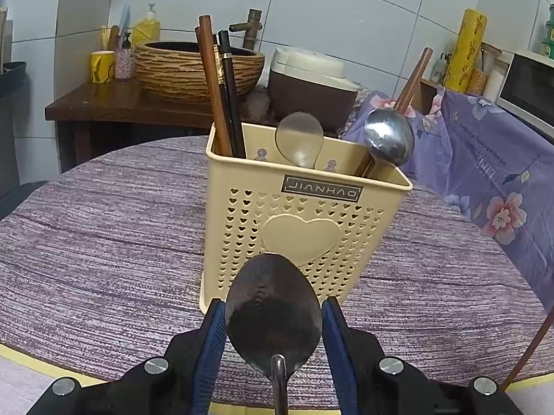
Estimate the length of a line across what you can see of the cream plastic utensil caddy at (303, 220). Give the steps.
Physical size ≈ 13.0 cm
Edge pixels: (206, 216), (388, 224)
Apparent size = √((388 − 206)² + (224 − 216)²) = 182 px
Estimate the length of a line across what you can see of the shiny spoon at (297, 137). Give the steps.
Physical size ≈ 3.5 cm
Edge pixels: (276, 130), (321, 145)
Apparent size = √((321 − 276)² + (145 − 130)²) = 47 px
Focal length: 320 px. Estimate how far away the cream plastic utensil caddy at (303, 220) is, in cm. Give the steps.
Distance from the camera = focal length × physical size ÷ apparent size = 320 × 13.0 ÷ 182 = 22.9 cm
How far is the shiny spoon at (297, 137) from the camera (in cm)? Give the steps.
Distance from the camera = focal length × physical size ÷ apparent size = 320 × 3.5 ÷ 47 = 23.8 cm
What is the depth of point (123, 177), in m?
0.424
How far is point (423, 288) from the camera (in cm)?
35.9
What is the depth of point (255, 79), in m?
0.827
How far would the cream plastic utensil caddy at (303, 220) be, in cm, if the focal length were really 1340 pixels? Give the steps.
Distance from the camera = focal length × physical size ÷ apparent size = 1340 × 13.0 ÷ 182 = 95.7 cm
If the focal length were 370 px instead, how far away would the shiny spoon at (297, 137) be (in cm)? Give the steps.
Distance from the camera = focal length × physical size ÷ apparent size = 370 × 3.5 ÷ 47 = 27.6 cm
